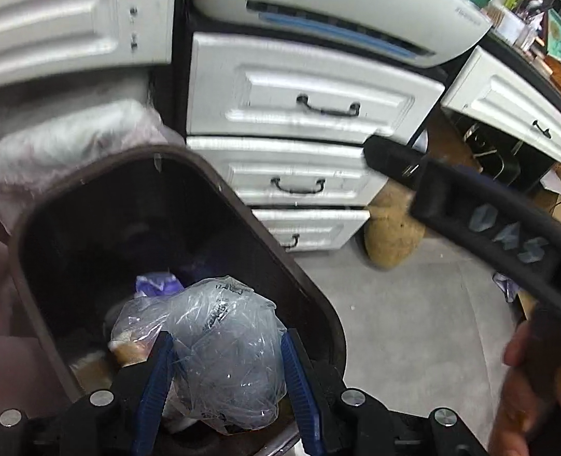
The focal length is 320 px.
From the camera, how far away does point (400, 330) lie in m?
0.887

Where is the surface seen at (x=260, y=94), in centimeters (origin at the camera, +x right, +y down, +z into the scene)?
(-2.4, -19.7, 44.2)

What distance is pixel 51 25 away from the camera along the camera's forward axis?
0.793 feet

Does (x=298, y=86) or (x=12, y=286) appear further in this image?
(x=298, y=86)

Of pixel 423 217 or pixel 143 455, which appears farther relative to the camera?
pixel 423 217

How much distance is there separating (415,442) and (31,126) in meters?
0.568

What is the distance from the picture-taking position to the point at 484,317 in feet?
3.389

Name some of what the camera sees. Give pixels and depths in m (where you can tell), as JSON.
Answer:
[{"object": "dark brown trash bin", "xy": [311, 304], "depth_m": 0.262}, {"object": "crumpled clear plastic bag", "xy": [223, 356]}]

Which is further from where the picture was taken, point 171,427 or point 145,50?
point 171,427

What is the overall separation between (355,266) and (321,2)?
30.40 inches

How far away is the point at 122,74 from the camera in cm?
42.3

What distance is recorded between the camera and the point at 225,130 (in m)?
0.486

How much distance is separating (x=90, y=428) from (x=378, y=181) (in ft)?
2.253

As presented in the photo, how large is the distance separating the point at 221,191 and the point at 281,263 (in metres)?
0.088

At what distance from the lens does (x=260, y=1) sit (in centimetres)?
30.5

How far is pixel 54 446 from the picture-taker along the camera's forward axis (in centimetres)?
4.9

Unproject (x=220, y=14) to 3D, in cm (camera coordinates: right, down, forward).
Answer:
(-6.1, -26.4, 32.2)

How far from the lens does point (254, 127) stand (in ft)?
1.622
